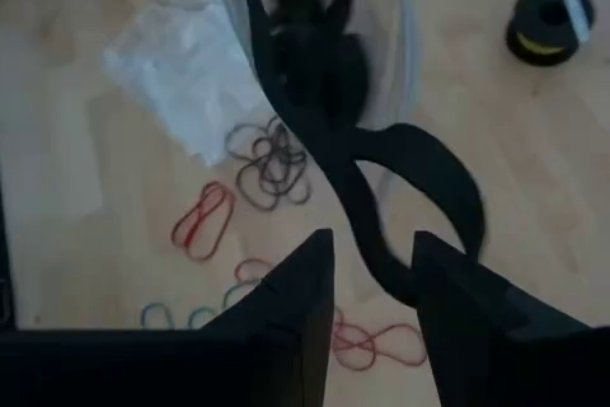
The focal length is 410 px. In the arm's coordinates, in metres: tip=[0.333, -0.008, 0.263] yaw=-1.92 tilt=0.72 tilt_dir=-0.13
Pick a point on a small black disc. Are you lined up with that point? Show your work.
Small black disc: at (548, 18)
Spot straight below the gripper: (400, 302)
Error right in the picture ≈ 0.146 m
Error up in the picture ≈ 0.242 m
Picture right, in the arm's axes = (cos(yaw), sin(yaw)) = (cos(-1.92), sin(-1.92)) = (-0.342, -0.940)
Picture up, in the arm's axes = (-sin(yaw), cos(yaw)) = (0.940, -0.342)
Move = error right × picture right + error up × picture up = 0.146 × (-0.342, -0.940) + 0.242 × (0.940, -0.342) = (0.178, -0.220) m
Target = tip + move = (0.333, -0.008) + (0.178, -0.220) = (0.511, -0.228) m
Length of the move = √(0.178² + (-0.220)²) = 0.283 m
Lined up (within 0.02 m)? 0.283 ≥ 0.02, so no
